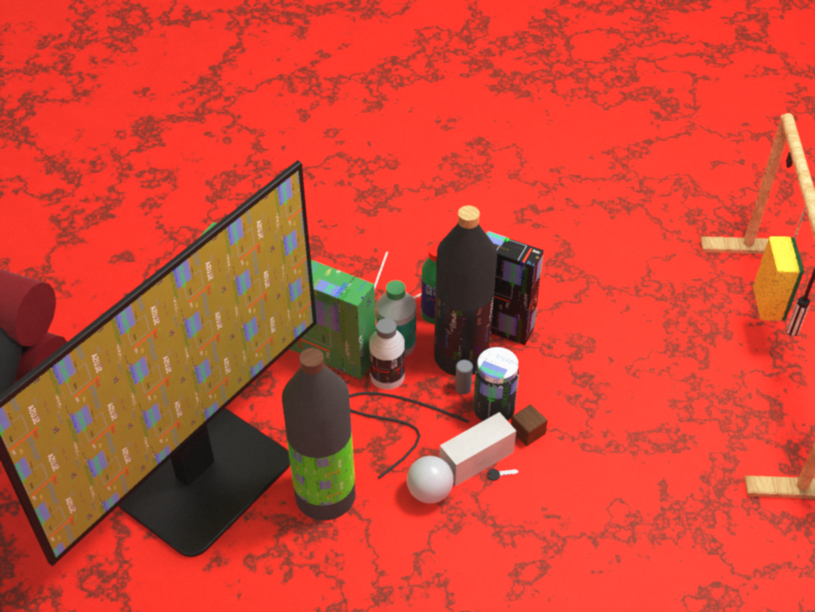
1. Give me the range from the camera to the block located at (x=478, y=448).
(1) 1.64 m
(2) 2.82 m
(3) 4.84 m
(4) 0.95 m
1
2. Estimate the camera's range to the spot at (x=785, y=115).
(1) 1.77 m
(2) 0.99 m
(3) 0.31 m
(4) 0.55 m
1
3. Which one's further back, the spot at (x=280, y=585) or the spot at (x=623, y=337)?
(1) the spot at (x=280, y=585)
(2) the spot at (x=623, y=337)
2
